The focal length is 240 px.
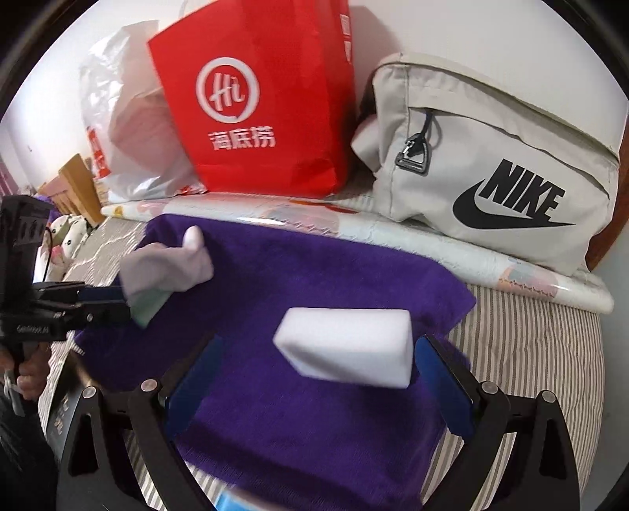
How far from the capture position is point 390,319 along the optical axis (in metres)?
0.138

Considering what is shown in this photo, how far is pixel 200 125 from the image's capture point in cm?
24.3

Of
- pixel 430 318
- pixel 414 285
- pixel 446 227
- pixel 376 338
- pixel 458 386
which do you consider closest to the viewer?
pixel 458 386

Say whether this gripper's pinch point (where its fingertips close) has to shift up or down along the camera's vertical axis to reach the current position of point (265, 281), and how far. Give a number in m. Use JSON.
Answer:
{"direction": "up", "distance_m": 0.023}

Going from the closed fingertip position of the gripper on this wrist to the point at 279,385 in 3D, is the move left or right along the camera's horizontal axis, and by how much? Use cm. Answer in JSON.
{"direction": "left", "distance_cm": 3.2}

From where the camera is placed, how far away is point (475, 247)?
0.637 feet

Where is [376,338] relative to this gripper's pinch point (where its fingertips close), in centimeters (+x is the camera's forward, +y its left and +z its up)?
(0.0, -3.0, -0.3)

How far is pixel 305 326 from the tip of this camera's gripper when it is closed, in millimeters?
19

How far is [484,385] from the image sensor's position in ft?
0.212

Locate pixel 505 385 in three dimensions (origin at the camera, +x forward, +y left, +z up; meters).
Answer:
(0.147, -0.164, -0.105)

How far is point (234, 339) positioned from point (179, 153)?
30.5cm

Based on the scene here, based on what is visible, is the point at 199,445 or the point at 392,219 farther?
the point at 392,219

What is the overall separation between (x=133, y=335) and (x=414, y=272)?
0.288 meters

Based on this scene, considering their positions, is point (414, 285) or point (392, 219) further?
point (392, 219)

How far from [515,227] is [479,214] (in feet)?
0.134

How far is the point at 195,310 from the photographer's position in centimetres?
21.7

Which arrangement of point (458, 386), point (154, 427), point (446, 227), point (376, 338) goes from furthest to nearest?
1. point (446, 227)
2. point (376, 338)
3. point (458, 386)
4. point (154, 427)

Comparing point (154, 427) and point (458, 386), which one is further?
point (458, 386)

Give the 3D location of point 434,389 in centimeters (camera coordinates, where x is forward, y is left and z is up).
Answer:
(8.4, -4.8, -5.1)

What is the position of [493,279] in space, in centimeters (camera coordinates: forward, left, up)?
(18.5, -16.4, -1.2)

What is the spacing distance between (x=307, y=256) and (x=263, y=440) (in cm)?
16.0

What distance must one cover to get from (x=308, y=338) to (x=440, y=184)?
0.172m

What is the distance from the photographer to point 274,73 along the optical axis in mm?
175

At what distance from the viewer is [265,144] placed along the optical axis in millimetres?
247

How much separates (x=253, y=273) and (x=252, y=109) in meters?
0.177

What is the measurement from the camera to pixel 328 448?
0.429 ft

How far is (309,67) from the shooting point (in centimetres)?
16.6
